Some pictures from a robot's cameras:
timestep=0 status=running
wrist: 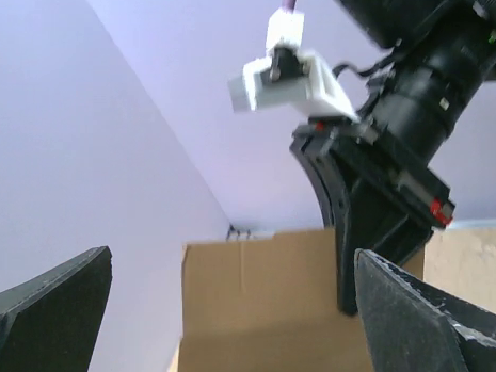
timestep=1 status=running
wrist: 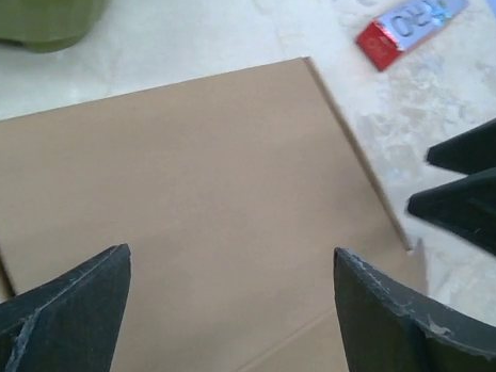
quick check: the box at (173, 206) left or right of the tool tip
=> Confirmed: left.
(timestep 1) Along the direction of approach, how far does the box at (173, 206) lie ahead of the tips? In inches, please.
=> 3.1 inches.
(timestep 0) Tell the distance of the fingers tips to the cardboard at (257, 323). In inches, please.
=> Something like 5.3 inches.
